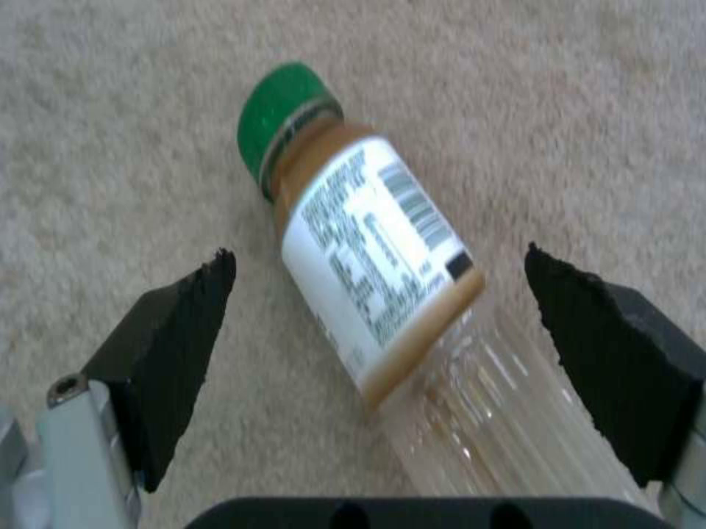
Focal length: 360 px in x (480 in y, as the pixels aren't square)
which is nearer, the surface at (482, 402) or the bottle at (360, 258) bottle at (360, 258)
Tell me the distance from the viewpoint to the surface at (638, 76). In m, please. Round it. 0.21
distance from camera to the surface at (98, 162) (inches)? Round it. 6
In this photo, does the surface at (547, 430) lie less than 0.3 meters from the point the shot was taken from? Yep.
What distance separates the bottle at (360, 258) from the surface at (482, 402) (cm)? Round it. 7
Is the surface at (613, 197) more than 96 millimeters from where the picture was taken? Yep.
